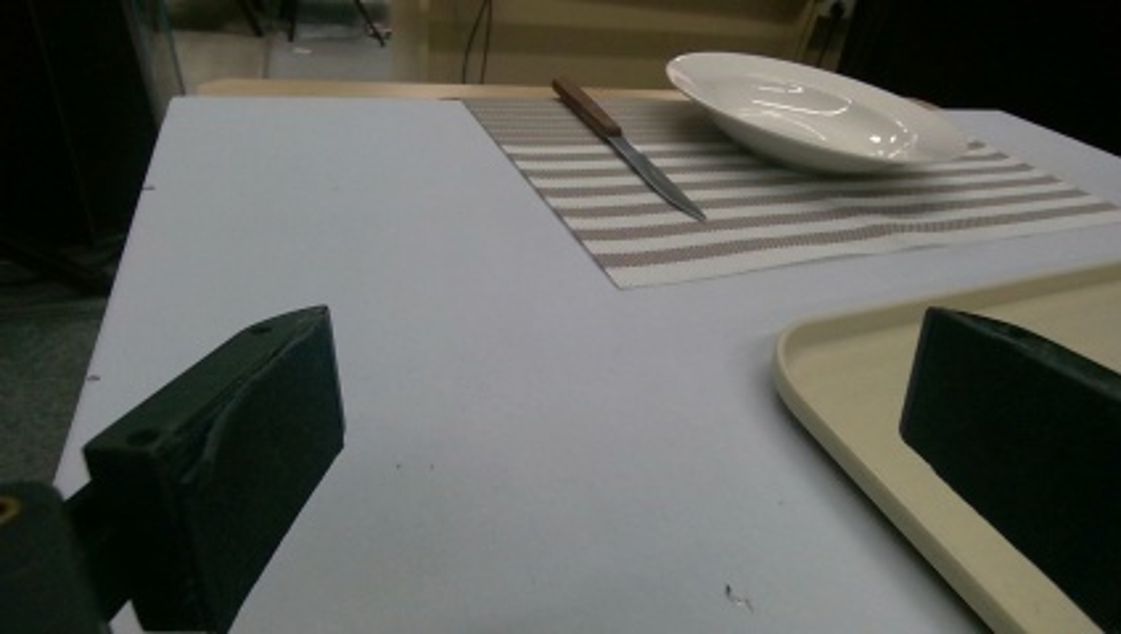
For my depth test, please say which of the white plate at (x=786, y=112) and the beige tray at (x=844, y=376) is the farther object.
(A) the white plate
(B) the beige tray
(A)
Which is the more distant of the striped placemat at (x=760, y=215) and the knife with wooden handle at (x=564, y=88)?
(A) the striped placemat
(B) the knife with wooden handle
(B)
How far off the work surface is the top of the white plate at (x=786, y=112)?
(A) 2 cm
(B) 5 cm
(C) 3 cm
(C)
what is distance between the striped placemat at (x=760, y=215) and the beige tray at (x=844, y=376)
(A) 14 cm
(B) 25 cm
(A)
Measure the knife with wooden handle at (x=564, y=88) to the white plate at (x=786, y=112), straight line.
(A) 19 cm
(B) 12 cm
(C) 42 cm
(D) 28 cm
(A)
